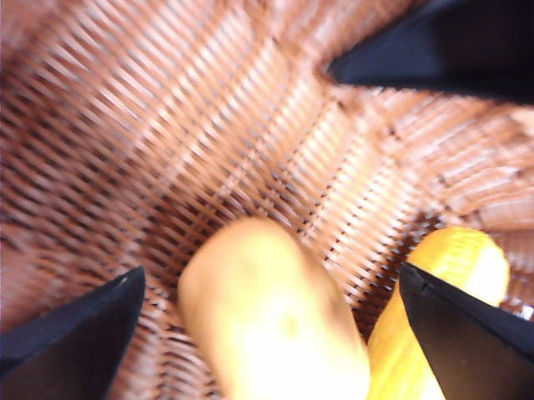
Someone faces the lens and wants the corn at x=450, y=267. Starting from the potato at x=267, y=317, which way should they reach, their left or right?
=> left
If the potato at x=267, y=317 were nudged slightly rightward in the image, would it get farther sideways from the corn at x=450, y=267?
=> no
